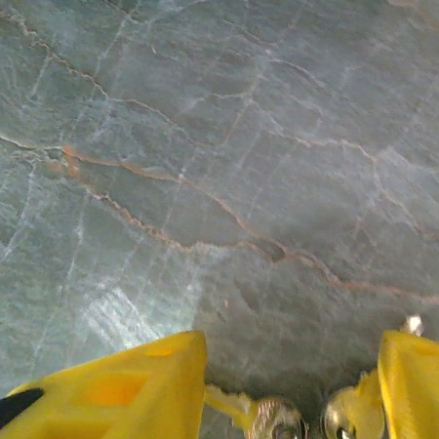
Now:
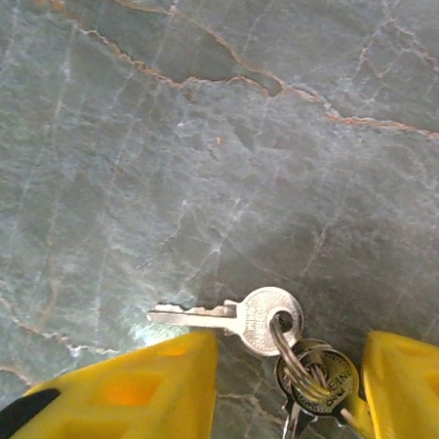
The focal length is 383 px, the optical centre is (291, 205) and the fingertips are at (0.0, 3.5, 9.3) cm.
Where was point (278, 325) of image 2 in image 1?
out of view
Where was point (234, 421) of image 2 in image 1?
out of view
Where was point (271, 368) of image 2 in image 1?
out of view
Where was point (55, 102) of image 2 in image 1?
[68, 264]
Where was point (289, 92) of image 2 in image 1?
[291, 258]
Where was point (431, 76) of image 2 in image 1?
[420, 244]
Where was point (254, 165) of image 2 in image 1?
[260, 326]
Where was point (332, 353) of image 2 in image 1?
out of view
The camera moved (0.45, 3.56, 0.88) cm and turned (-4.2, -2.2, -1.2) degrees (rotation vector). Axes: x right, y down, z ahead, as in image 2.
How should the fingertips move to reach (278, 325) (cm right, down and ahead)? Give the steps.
In image 1: out of view, so can't triangulate
Depth by eye ≈ 9.3 cm
Right of the camera = (x − centre x) × depth / focal length = (278 − 291) × 9.3 / 383 = -0.3 cm
Down from the camera = (y − centre y) × depth / focal length = (325 − 205) × 9.3 / 383 = 2.9 cm
From the fingertips = (right, down, depth) − fingertips = (-0.3, 2.9, 9.3) − (0.0, 3.5, 9.3) = (-0.3, -0.6, 0.0) cm
Would the fingertips close on that exact spot? yes
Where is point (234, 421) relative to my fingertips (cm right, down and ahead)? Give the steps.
In image 1: out of view, so can't triangulate
Depth by eye ≈ 9.6 cm
Right of the camera = (x − centre x) × depth / focal length = (234 − 291) × 9.6 / 383 = -1.4 cm
Down from the camera = (y − centre y) × depth / focal length = (421 − 205) × 9.6 / 383 = 5.4 cm
From the fingertips = (right, down, depth) − fingertips = (-1.4, 5.4, 9.6) − (0.0, 3.5, 9.3) = (-1.4, 1.9, 0.3) cm
Would the fingertips close on that exact spot? no
